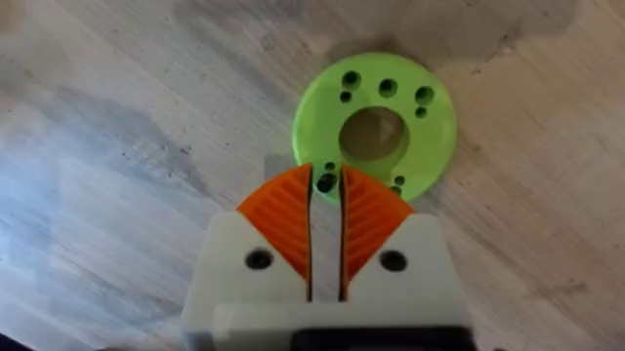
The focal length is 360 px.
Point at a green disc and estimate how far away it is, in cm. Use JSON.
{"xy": [376, 79], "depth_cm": 18.5}
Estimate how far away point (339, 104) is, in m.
0.19
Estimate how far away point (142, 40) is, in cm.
20.1
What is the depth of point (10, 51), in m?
0.21
